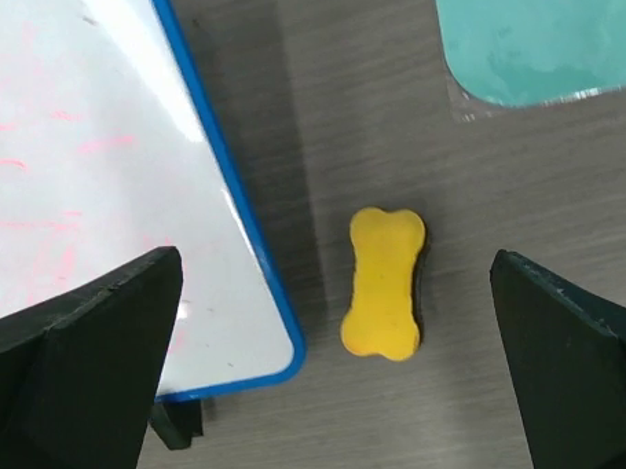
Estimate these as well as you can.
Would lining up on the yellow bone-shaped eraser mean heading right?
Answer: Yes
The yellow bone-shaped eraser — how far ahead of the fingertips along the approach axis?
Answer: In the gripper's forward direction, the gap from the tips to the yellow bone-shaped eraser measures 54mm.
